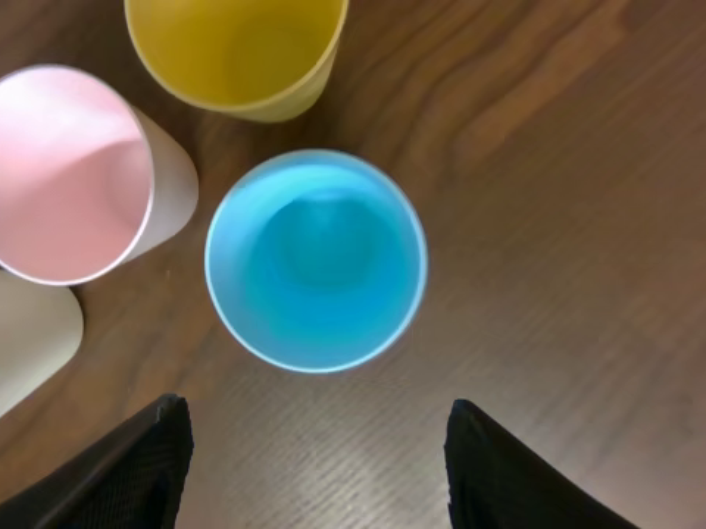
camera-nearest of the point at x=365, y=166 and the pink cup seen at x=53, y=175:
The point at x=365, y=166.
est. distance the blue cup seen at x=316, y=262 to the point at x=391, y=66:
10 centimeters.
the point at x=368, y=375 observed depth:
25 centimeters.
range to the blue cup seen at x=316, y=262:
24 centimeters.
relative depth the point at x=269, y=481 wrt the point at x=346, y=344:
8 centimeters.
